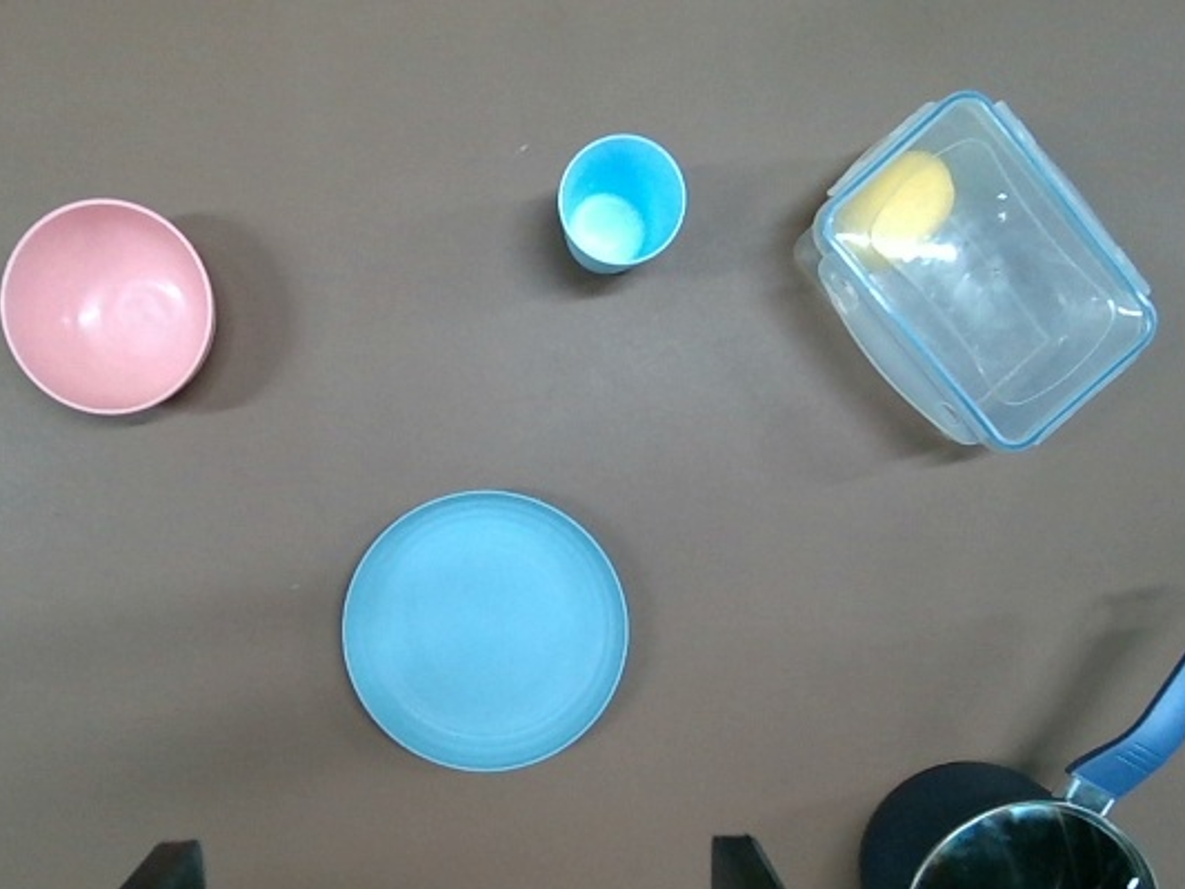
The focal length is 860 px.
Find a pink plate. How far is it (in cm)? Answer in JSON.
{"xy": [105, 290], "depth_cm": 58.5}
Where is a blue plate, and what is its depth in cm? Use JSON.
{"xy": [485, 610], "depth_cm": 62.1}
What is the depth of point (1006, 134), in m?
0.539
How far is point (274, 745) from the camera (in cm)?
63.1
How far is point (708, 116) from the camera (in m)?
0.591
